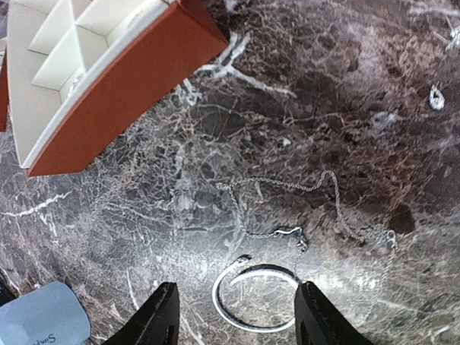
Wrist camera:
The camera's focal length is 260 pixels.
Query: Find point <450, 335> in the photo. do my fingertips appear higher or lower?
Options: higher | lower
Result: higher
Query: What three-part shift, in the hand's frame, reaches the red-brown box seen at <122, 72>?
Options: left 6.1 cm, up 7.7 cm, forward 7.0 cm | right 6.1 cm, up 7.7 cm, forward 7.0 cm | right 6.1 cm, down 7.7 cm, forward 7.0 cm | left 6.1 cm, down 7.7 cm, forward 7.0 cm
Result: left 6.1 cm, up 7.7 cm, forward 7.0 cm
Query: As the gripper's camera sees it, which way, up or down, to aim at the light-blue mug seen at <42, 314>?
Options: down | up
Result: down
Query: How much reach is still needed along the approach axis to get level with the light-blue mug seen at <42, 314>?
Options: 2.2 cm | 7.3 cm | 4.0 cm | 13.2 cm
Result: 4.0 cm
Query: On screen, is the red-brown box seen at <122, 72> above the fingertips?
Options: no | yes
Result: yes
